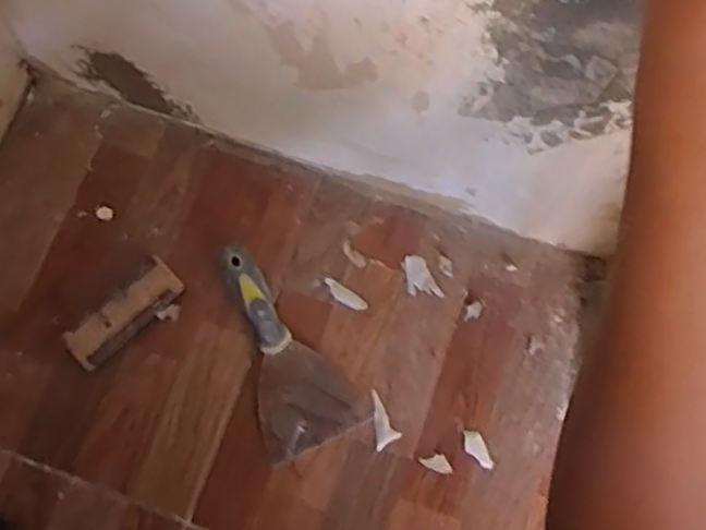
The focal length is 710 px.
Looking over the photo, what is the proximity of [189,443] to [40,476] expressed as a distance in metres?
0.133

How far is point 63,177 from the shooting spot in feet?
2.397

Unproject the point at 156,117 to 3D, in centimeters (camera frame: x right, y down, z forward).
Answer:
(-20.5, -15.4, 74.4)

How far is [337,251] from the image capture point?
0.706 m

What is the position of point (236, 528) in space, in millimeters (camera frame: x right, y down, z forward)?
(-104, 236, 640)

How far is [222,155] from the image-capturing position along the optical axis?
726mm

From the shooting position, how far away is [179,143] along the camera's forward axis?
29.11 inches

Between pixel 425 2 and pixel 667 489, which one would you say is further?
pixel 425 2

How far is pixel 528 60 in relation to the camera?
452 mm

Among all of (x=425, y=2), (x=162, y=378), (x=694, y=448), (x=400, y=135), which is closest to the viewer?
(x=694, y=448)

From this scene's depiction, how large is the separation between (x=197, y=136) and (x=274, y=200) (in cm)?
10.9

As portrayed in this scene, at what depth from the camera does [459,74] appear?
1.625 feet

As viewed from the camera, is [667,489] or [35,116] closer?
[667,489]

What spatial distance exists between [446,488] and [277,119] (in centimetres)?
37.5

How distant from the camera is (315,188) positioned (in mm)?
728

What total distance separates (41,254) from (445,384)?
1.374ft

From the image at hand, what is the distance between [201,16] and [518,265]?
14.99 inches

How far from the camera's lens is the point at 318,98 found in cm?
60.2

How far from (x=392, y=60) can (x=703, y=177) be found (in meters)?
0.295

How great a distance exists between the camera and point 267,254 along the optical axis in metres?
0.715

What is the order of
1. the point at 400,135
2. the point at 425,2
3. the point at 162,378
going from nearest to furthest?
the point at 425,2 < the point at 400,135 < the point at 162,378

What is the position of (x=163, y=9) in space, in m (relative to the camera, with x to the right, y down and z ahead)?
(-0.152, -0.206, 0.575)

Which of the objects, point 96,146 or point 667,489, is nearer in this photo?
point 667,489
